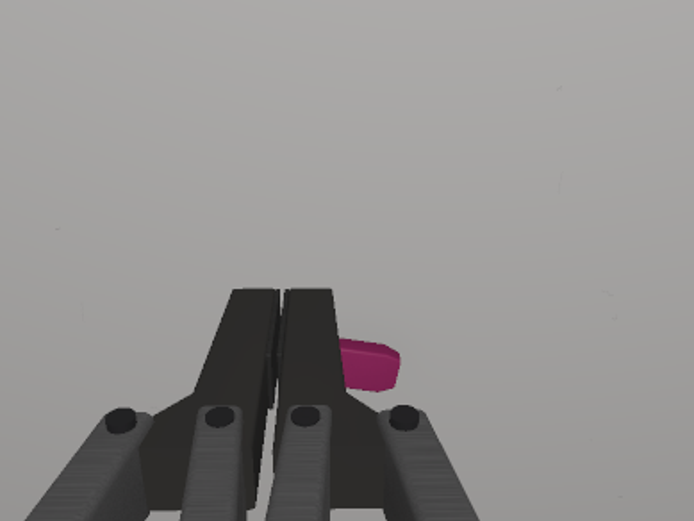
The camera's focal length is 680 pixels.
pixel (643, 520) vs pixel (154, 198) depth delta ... 7 centimeters.
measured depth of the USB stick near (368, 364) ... 25 centimeters.
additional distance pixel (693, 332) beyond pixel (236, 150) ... 4 centimeters.
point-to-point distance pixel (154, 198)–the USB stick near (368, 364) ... 10 centimeters.
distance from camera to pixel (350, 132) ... 23 centimeters.
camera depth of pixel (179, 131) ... 22 centimeters.
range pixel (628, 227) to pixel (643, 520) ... 14 centimeters.
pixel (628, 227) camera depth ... 25 centimeters.
